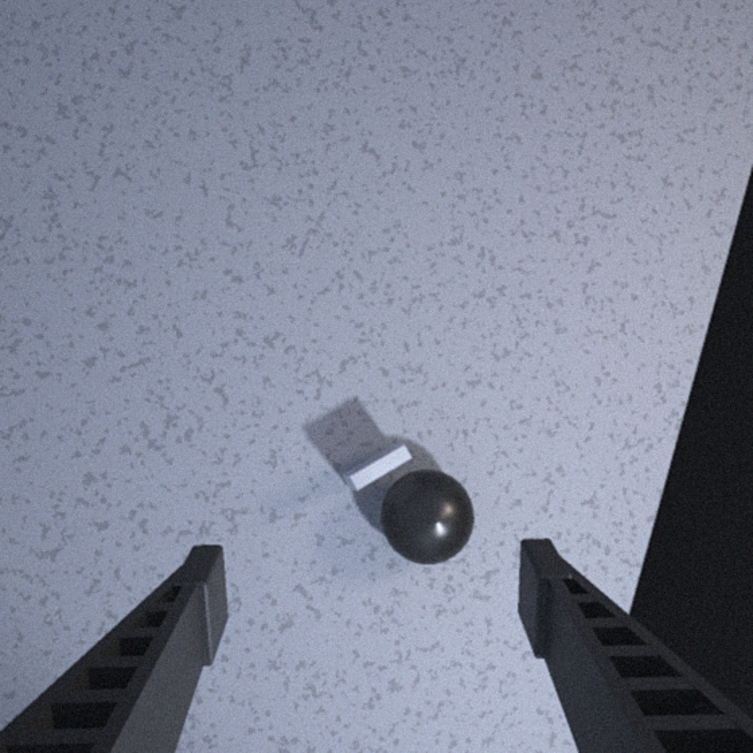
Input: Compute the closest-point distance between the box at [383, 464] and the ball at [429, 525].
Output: 1 cm
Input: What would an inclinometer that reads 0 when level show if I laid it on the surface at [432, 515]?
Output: 8°
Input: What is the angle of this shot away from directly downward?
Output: 10°
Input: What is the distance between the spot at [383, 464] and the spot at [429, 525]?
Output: 5 cm
